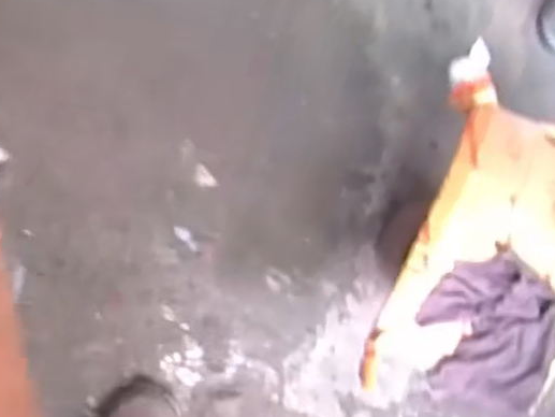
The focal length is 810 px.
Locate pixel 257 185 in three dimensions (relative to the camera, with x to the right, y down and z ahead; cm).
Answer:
(-3.0, -3.1, 114.9)

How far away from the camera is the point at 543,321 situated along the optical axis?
978 mm

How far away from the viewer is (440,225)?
0.972 m

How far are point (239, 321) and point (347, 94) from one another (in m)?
0.349

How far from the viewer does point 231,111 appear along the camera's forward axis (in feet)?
3.733

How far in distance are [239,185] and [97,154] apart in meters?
0.202

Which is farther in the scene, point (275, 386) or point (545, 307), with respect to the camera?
point (275, 386)

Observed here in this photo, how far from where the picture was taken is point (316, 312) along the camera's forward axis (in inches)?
45.58

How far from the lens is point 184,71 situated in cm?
112.7

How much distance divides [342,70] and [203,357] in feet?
1.446

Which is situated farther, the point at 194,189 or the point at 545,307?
the point at 194,189

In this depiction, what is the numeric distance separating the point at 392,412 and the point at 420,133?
1.308 feet

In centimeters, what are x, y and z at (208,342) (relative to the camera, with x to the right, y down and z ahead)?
(-9.6, 18.7, 111.5)

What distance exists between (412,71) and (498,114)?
7.68 inches

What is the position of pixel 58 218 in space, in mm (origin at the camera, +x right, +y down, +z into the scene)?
(-302, 13, 1099)

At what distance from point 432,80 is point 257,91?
24.4 cm

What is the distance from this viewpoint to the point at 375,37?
3.804 feet

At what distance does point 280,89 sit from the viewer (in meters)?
1.149

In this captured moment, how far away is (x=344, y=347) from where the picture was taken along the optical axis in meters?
1.157

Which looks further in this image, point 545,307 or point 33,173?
point 33,173

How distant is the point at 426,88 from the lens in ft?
3.839
